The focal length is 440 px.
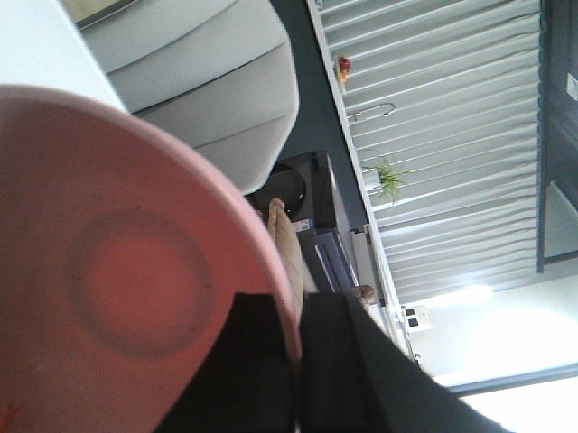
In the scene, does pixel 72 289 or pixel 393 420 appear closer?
pixel 393 420

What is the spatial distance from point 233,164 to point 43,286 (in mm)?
889

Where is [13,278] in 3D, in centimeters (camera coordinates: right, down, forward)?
(-9.4, 2.5, 15.4)

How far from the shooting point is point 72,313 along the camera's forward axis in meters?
0.164

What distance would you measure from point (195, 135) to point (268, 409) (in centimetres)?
100.3

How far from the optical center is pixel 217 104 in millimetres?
1024

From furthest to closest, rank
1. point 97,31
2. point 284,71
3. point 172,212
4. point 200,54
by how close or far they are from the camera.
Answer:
1. point 284,71
2. point 200,54
3. point 97,31
4. point 172,212

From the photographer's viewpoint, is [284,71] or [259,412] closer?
[259,412]

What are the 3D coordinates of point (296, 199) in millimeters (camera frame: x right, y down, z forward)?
(45, -27, 1940)

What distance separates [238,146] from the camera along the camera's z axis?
3.426 feet

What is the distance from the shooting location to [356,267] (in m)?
2.162

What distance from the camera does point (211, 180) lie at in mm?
107

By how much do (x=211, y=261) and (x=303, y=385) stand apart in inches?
2.91

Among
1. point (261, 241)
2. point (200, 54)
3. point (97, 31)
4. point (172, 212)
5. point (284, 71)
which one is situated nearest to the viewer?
point (261, 241)

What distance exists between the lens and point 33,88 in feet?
0.381

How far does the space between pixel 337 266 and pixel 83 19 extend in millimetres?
1351

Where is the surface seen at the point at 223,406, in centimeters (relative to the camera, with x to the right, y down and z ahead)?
(-1.1, 3.5, 7.9)

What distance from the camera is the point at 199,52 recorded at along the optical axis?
945 mm

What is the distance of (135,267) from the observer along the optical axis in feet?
0.533

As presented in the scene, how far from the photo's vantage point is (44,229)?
15.5cm

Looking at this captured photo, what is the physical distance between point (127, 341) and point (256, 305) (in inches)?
3.07

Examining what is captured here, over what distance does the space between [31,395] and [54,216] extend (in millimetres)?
61

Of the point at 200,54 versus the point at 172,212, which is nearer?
the point at 172,212
